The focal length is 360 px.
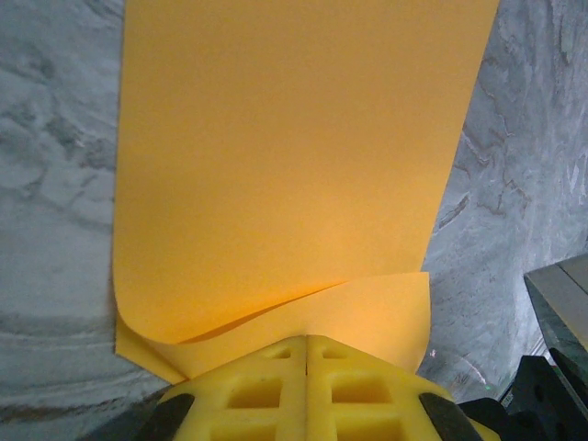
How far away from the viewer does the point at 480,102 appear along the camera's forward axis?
0.423ft

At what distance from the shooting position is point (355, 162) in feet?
0.29

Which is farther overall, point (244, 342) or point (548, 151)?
point (548, 151)

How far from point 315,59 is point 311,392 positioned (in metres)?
0.06

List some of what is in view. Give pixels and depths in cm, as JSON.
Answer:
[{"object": "paper", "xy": [294, 165], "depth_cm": 7.4}]

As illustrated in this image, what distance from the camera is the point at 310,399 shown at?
0.202 ft

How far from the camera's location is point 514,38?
13.5 cm

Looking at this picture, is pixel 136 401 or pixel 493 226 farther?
pixel 493 226

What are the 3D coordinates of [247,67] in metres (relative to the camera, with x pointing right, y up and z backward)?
(-0.009, 0.026, -0.060)

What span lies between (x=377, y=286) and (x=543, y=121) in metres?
0.15

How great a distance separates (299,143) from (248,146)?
0.01 meters

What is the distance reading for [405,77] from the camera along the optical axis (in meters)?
0.09

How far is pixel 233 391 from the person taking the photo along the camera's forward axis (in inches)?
2.74

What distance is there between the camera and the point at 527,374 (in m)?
0.15

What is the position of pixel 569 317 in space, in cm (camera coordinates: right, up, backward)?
(7.5, -2.7, -9.9)

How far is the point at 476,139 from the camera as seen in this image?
13.6cm

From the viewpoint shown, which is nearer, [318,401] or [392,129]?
[318,401]
